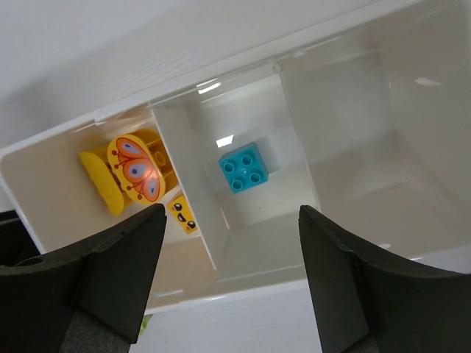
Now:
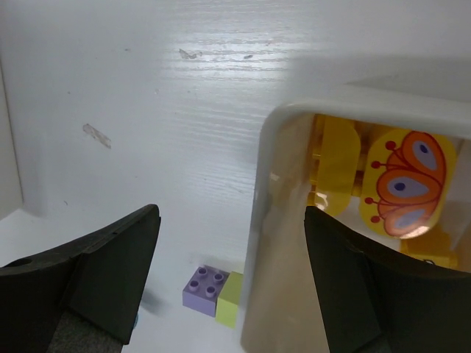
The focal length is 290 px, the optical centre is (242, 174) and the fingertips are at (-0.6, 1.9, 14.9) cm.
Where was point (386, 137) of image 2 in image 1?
[109, 149]
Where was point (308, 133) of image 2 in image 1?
[79, 168]
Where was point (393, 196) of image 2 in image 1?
[136, 178]
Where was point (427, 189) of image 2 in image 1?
[145, 165]
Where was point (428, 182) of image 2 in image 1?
[143, 160]
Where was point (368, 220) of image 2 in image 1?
[137, 199]
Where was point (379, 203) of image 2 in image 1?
[133, 186]
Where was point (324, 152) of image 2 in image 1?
[92, 175]
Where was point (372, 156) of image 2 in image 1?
[111, 163]
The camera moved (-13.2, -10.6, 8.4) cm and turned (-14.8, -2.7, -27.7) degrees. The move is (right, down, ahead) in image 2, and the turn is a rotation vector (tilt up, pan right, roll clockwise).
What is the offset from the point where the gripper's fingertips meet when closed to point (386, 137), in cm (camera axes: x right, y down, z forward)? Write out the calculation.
In image 1: (109, 149)
Lens distortion: small
With the camera's turn undone = (109, 149) rotated by (14.8, 2.7, 27.7) degrees = (161, 13)
Parallax in x = 161 − 386 = -225 px
Pixels from centre = 161 − 242 = -81 px
Depth = (focal length × move right − pixels from centre × move ahead) / parallax = (290 × (-13.2) − (-81) × 8.4) / (-225) = (-3828 − (-680.4)) / (-225) = -3147.6 / (-225) = 14.0 cm
Right of the camera = (x − centre x) × depth / focal length = (386 − 242) × 14.0 / 290 = 7.0 cm
Down from the camera = (y − centre y) × depth / focal length = (137 − 174) × 14.0 / 290 = -1.8 cm
From the fingertips = (right, down, depth) − fingertips = (7.0, -1.8, 14.0) − (-0.6, 1.9, 14.9) = (7.6, -3.7, -0.9) cm
Between the fingers? no
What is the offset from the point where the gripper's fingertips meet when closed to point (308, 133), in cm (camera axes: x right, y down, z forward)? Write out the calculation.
In image 1: (79, 168)
Lens distortion: small
With the camera's turn undone = (79, 168) rotated by (14.8, 2.7, 27.7) degrees = (126, 18)
Parallax in x = 126 − 308 = -182 px
Pixels from centre = 126 − 242 = -116 px
Depth = (focal length × move right − pixels from centre × move ahead) / parallax = (290 × (-13.2) − (-116) × 8.4) / (-182) = (-3828 − (-974.4)) / (-182) = -2853.6 / (-182) = 15.7 cm
Right of the camera = (x − centre x) × depth / focal length = (308 − 242) × 15.7 / 290 = 3.6 cm
Down from the camera = (y − centre y) × depth / focal length = (133 − 174) × 15.7 / 290 = -2.2 cm
From the fingertips = (right, down, depth) − fingertips = (3.6, -2.2, 15.7) − (-0.6, 1.9, 14.9) = (4.2, -4.1, 0.8) cm
Between the fingers? no
